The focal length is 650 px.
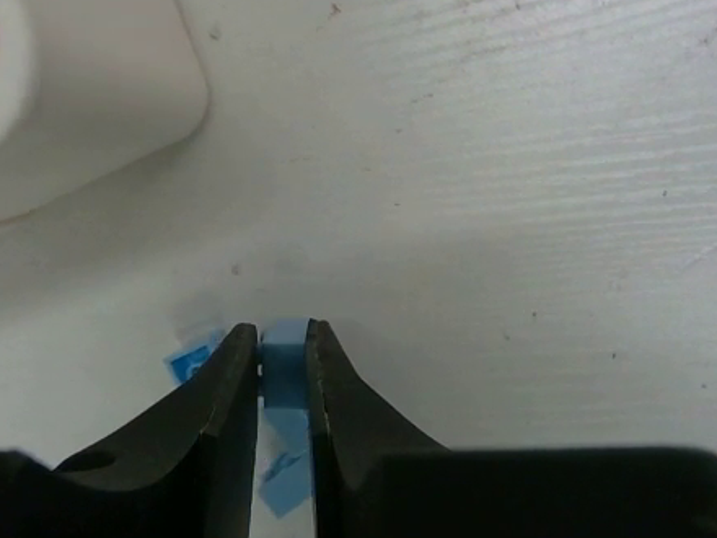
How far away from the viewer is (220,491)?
0.082 m

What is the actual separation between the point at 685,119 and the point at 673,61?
0.013 meters

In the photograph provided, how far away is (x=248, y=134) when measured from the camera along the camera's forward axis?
170 millimetres

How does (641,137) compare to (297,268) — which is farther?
(297,268)

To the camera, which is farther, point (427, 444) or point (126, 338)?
point (126, 338)

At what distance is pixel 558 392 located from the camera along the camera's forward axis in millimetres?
167

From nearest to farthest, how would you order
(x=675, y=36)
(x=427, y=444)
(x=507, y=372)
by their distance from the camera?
(x=427, y=444)
(x=675, y=36)
(x=507, y=372)

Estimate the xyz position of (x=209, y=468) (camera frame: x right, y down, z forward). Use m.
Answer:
(-0.017, 0.023, 0.074)

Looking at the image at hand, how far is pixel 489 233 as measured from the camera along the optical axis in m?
0.163

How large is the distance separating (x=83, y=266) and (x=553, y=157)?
0.134 metres

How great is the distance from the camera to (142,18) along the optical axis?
0.131 m

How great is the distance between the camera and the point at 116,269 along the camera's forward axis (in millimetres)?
184

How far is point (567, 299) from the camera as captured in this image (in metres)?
0.162

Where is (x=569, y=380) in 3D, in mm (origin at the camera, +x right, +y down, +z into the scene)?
(52, 28, 166)

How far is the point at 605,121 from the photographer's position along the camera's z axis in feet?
0.503

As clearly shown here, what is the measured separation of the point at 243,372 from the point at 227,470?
2.5 cm

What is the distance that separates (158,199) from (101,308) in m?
0.039

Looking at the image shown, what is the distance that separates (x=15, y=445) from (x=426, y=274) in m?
0.146

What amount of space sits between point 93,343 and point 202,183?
6.2 cm

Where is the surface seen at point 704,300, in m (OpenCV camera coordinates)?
(0.081, 0.007, 0.156)

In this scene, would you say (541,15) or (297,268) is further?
(297,268)

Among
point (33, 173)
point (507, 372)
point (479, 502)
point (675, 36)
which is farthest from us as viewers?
point (507, 372)

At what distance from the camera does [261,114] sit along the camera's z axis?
0.168 meters
